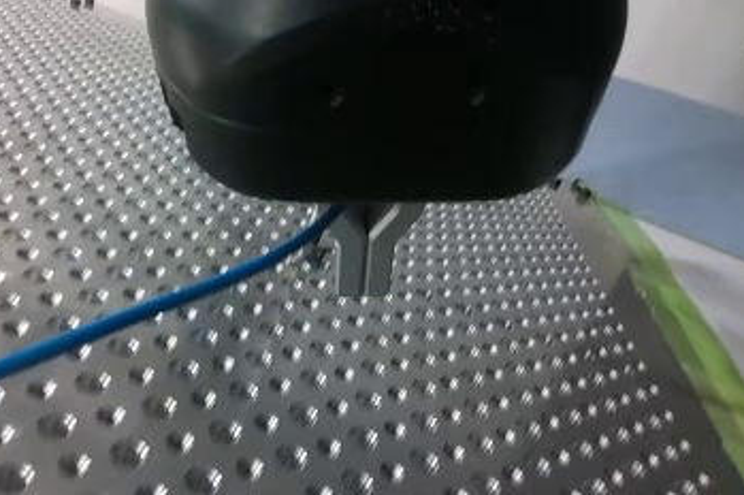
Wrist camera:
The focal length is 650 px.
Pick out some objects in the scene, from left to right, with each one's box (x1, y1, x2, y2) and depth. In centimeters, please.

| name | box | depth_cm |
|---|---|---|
| small black screw | [303, 239, 333, 269] | 30.5 |
| small black screw | [571, 179, 593, 203] | 62.7 |

